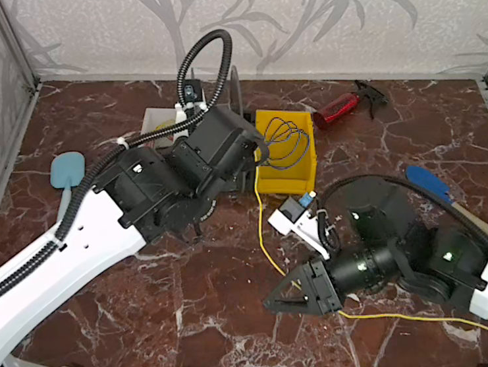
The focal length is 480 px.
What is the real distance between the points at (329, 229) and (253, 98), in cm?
60.7
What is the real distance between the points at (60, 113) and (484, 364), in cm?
98.6
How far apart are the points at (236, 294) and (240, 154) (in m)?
0.465
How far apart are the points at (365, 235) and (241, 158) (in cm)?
18.6
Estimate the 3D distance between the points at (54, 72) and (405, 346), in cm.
102.0
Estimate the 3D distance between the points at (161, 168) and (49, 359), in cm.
55.1
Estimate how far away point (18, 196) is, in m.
1.024
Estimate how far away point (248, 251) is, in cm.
94.6
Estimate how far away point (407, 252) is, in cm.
55.6
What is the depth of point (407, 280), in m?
0.555
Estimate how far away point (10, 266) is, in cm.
42.4
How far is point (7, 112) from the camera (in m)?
1.189
